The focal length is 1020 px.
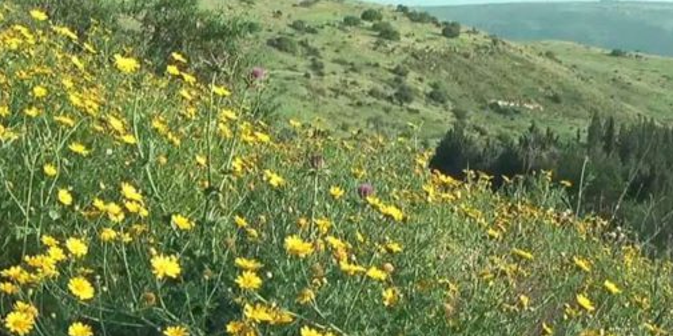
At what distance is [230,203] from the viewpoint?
12.2ft

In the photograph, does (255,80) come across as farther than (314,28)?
No

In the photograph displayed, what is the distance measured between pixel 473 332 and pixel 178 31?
46.9 ft

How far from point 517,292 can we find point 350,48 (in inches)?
1570

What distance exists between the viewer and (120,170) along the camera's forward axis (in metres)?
3.86

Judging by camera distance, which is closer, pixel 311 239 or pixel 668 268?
pixel 311 239

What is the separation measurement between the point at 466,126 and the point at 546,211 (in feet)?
94.3

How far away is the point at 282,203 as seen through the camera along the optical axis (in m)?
3.61

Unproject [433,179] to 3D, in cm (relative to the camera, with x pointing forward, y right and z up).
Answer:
(591, 55, -7)

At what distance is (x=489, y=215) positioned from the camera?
5.42 meters

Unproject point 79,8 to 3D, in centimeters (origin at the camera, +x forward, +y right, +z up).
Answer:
(1574, -398, 247)

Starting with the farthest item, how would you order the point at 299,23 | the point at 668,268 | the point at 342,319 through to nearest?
the point at 299,23, the point at 668,268, the point at 342,319

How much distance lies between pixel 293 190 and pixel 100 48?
3.25 metres

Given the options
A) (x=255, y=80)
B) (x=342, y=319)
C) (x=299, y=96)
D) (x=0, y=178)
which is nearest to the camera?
(x=342, y=319)

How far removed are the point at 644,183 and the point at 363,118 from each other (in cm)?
1782

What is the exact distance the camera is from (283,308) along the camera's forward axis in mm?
2700

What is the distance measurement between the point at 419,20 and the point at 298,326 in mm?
54109

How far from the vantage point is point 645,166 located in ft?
49.6

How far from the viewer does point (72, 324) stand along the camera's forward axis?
264 cm

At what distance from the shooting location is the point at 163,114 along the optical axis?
4.83 m

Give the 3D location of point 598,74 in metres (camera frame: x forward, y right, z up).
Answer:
(54.83, 13.79, 4.95)

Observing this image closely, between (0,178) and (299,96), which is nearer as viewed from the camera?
(0,178)

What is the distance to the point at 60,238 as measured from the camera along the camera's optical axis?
11.3 ft
